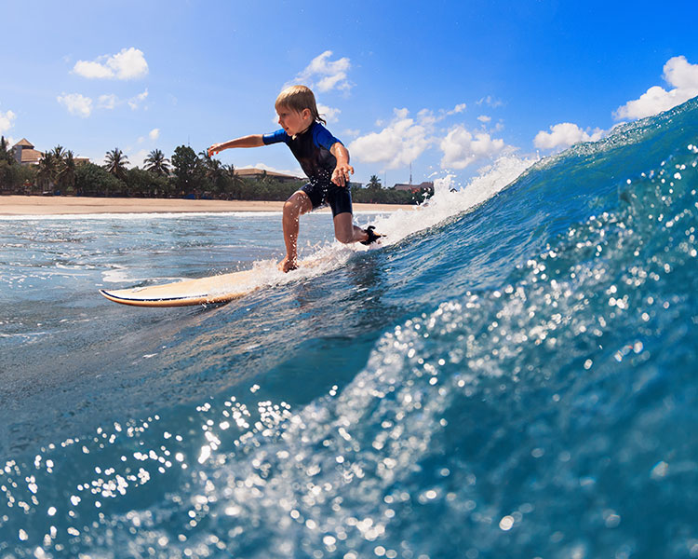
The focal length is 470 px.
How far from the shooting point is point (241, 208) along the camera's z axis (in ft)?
167

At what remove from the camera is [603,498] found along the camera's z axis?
77cm

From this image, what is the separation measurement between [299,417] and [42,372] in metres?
1.65

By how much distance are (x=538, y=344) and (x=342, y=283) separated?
57.4 inches

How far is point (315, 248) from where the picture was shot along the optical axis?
853 cm

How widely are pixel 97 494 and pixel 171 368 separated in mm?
670

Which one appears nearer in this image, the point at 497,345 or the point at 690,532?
the point at 690,532

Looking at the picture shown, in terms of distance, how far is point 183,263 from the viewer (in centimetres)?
671

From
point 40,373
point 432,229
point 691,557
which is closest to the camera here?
point 691,557

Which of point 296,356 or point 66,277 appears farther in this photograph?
point 66,277

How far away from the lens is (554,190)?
2.55 metres

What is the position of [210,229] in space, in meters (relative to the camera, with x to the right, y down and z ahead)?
(-4.59, -1.66, 15.55)

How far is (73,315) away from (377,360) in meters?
3.13

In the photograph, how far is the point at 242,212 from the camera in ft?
131

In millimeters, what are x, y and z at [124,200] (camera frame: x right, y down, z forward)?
(-21916, -7668, 45625)

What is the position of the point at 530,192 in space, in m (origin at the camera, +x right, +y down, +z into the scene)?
(1.13, -0.54, 2.91)

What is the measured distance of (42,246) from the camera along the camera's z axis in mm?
8594

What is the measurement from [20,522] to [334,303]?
1318 mm

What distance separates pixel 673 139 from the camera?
1.98 metres

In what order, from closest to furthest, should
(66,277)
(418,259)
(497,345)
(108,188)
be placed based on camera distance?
(497,345) → (418,259) → (66,277) → (108,188)

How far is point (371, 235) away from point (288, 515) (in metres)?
3.21

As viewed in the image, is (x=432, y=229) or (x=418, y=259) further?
(x=432, y=229)

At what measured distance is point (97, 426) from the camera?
123 centimetres
